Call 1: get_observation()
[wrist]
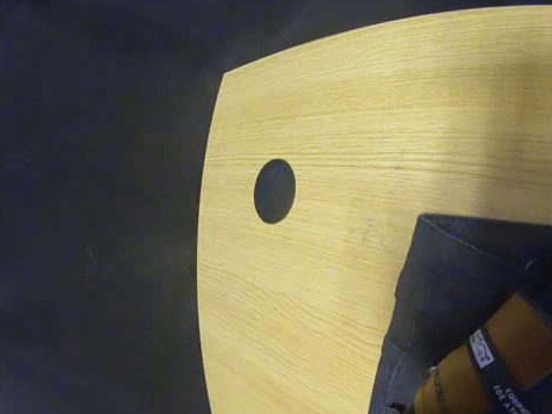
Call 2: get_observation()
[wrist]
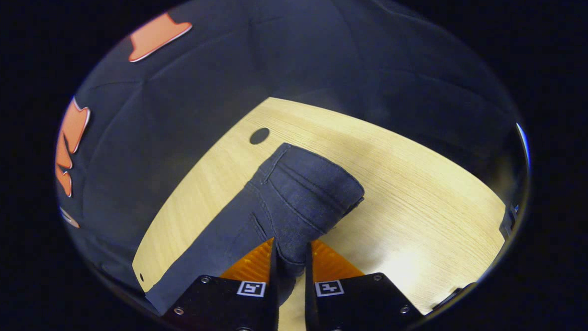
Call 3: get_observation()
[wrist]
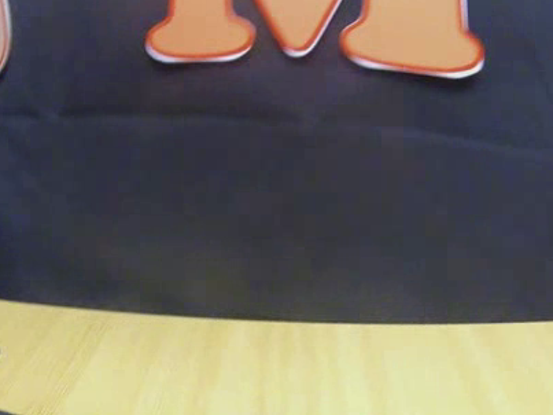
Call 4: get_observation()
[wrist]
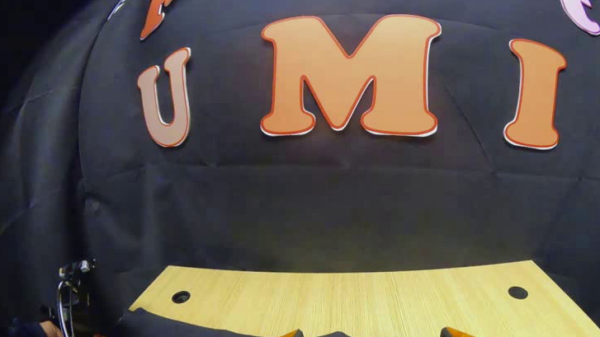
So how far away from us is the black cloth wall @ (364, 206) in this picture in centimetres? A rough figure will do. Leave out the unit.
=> 58
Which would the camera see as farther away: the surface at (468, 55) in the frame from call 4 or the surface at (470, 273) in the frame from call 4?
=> surface at (470, 273) in the frame from call 4
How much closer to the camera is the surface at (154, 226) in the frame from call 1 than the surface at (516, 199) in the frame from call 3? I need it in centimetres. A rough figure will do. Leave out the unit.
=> 10
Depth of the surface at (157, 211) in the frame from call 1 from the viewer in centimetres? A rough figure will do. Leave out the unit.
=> 42
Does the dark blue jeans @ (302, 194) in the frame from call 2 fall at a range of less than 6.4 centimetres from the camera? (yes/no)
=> No.
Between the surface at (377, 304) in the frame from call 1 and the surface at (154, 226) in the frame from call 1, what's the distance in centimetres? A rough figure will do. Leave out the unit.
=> 29
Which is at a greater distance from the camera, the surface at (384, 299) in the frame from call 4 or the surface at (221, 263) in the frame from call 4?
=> surface at (221, 263) in the frame from call 4
